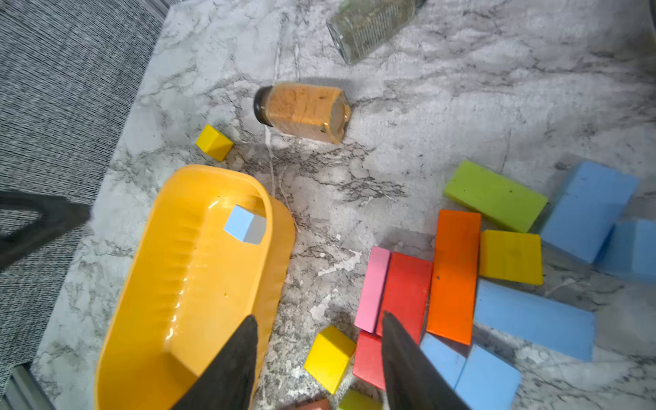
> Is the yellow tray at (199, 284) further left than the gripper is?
yep
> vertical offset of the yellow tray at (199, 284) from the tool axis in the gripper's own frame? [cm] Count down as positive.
13.4
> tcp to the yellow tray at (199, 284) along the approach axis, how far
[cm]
15.2
